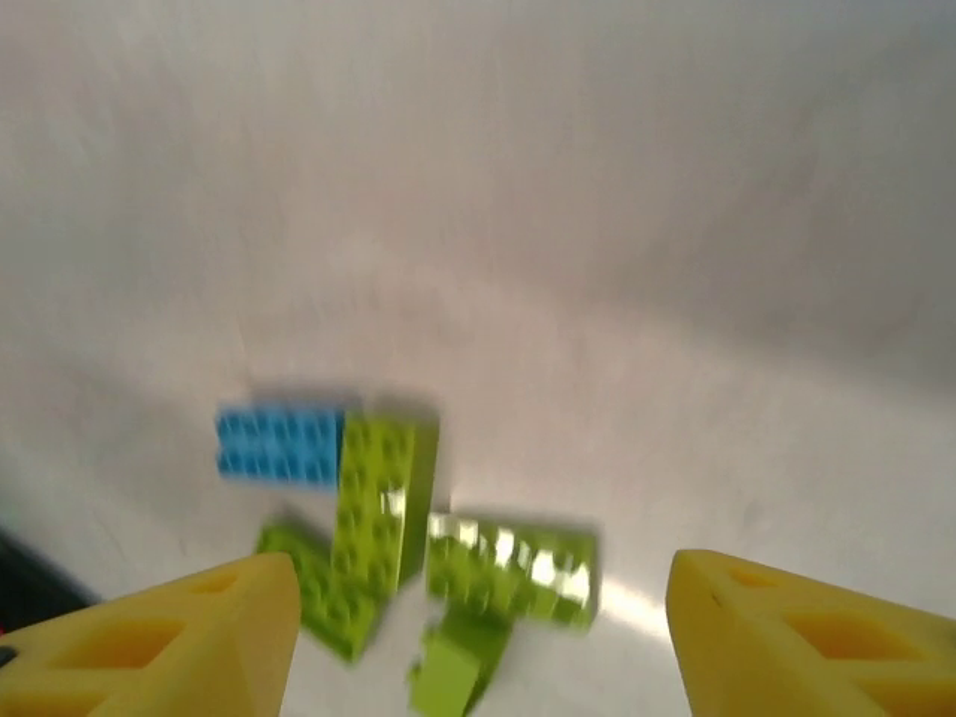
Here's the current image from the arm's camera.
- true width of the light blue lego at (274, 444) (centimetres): 3.3
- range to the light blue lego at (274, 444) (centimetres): 24.1
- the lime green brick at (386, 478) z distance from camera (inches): 8.5
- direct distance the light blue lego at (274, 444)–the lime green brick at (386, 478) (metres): 0.056
